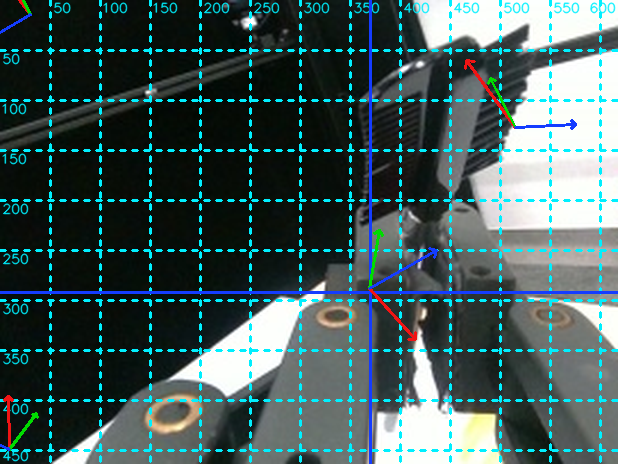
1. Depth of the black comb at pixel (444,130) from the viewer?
Around 0.07 m.
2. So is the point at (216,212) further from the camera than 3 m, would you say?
nope
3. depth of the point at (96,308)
Around 1.24 m.
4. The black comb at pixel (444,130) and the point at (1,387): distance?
Just about 1.30 m.
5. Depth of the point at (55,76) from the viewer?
About 1.18 m.
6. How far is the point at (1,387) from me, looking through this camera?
1.13 m or so.
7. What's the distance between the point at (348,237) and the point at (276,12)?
My estimate is 0.75 m.
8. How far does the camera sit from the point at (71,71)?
Roughly 1.20 m.
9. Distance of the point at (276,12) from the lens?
Somewhere near 1.47 m.
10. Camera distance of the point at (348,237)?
It's 1.70 m away.
